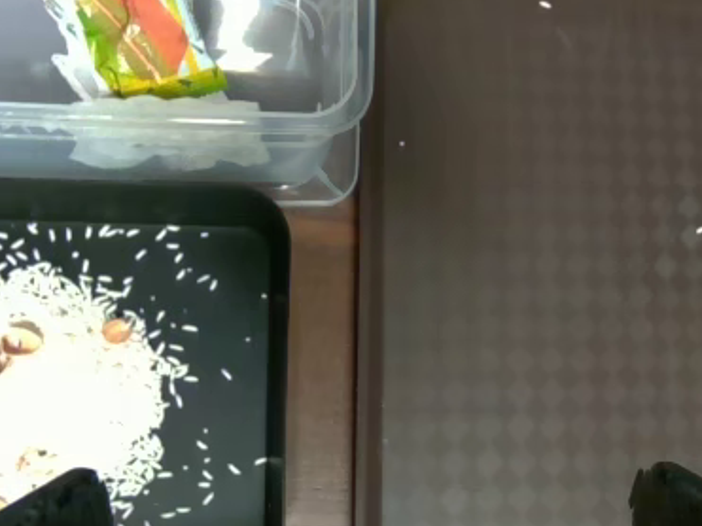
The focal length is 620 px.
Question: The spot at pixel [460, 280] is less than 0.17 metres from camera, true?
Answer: no

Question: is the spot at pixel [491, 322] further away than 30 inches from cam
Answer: no

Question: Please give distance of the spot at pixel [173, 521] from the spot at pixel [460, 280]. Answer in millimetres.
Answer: about 187 millimetres

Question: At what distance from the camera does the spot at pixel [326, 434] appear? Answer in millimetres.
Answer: about 308 millimetres

